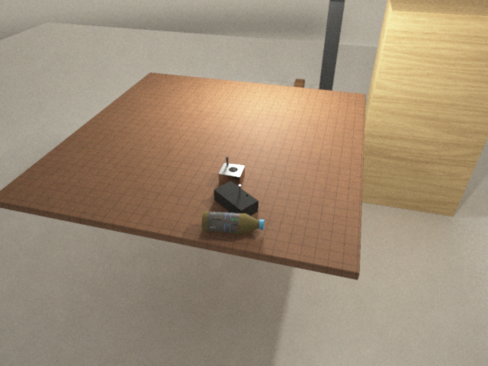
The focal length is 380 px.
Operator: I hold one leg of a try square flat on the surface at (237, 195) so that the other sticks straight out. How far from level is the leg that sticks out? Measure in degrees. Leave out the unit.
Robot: 88
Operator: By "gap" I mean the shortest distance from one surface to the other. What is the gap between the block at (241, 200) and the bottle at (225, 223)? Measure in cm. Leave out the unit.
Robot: 1
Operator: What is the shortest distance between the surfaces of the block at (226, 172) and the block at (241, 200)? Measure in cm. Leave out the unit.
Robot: 3
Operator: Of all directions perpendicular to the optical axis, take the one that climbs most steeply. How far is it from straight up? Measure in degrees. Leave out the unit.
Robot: 37
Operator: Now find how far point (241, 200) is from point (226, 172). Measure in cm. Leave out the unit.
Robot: 15
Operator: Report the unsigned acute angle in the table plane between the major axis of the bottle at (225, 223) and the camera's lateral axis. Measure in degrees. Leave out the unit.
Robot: 6
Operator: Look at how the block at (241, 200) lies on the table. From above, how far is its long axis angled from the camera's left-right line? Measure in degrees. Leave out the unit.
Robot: 49
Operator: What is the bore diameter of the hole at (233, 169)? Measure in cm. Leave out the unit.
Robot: 3
